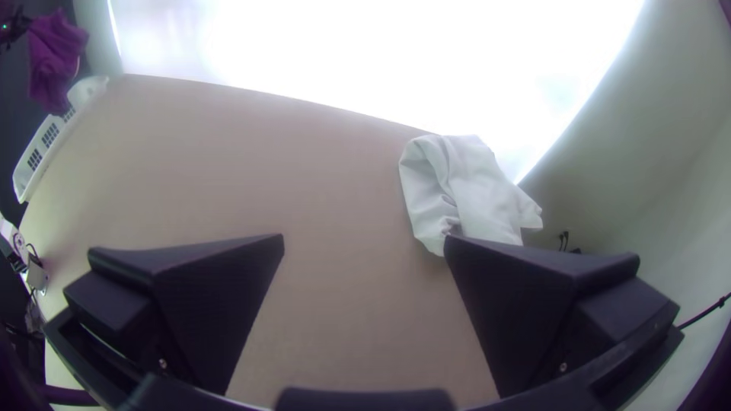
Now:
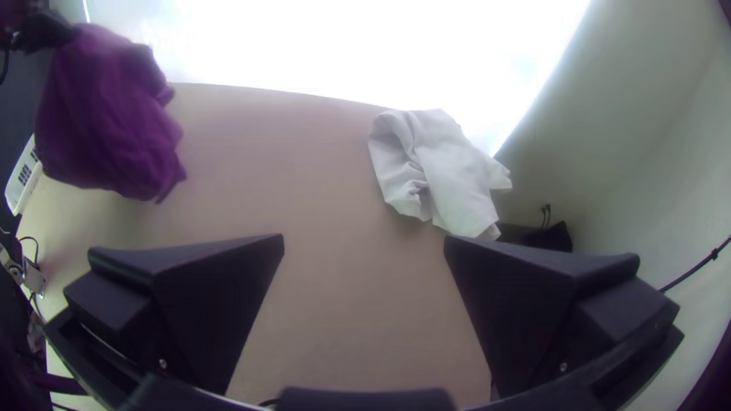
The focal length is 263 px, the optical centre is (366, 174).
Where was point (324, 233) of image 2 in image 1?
[348, 267]
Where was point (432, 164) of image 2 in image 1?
[466, 198]
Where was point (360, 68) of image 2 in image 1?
[392, 82]
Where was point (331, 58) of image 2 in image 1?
[362, 68]
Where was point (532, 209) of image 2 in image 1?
[550, 235]
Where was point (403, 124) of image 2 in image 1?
[439, 152]
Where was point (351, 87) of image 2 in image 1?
[381, 101]
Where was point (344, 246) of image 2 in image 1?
[368, 282]
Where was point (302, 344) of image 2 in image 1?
[317, 379]
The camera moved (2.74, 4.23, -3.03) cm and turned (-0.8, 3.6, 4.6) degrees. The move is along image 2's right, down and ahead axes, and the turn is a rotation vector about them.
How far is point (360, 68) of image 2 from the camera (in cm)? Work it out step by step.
Match in image 1: (392, 82)
Lens distortion: small
With the camera's turn undone = (392, 82) rotated by (0.8, -3.6, -4.6) degrees = (368, 77)
Disparity in y = 77 - 68 = 9 px, too small to triangulate
Depth ≈ 77.8 cm
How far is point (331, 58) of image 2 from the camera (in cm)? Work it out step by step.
Match in image 1: (362, 68)
Lens distortion: too large to triangulate
Depth ≈ 75.9 cm
